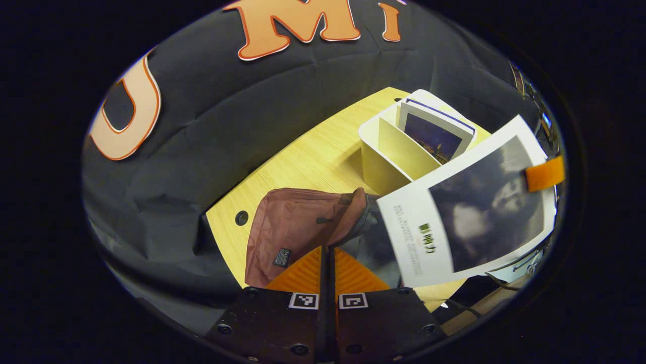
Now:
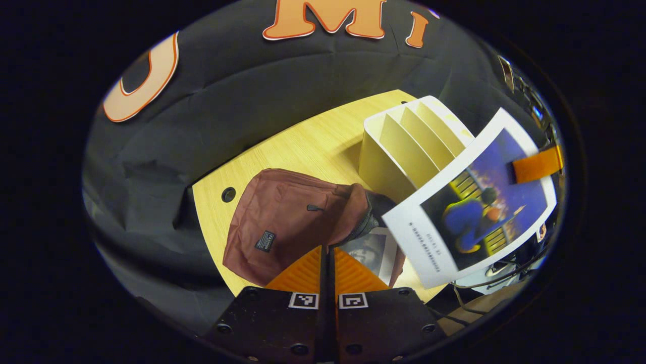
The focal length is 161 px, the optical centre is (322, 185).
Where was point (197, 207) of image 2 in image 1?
[213, 232]
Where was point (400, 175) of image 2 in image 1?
[402, 176]
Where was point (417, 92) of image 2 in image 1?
[408, 86]
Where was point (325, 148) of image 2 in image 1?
[327, 160]
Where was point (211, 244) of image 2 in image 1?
[232, 266]
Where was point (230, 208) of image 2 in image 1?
[245, 231]
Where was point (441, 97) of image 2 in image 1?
[432, 87]
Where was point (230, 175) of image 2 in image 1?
[240, 199]
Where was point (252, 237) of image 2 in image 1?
[269, 255]
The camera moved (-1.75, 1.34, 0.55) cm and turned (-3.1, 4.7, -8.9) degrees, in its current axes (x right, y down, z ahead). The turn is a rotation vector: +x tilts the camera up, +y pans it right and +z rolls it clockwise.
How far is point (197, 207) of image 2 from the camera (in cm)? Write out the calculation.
Same point in image 1: (213, 232)
Lens distortion: too large to triangulate
Depth ~ 40.8 cm
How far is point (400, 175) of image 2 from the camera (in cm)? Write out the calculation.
Same point in image 1: (402, 176)
Lens distortion: too large to triangulate
Depth ~ 27.9 cm
